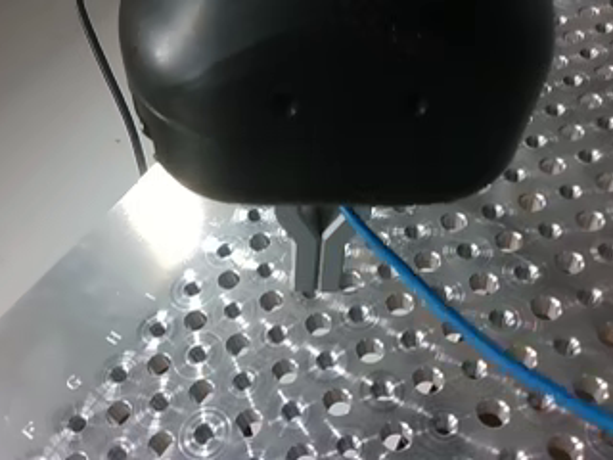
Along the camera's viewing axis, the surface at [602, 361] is 6.9in out.
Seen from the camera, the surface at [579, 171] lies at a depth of 8.7in.
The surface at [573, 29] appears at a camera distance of 10.8in.
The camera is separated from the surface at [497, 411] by 6.8in.
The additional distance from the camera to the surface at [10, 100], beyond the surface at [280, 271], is 53.5in.
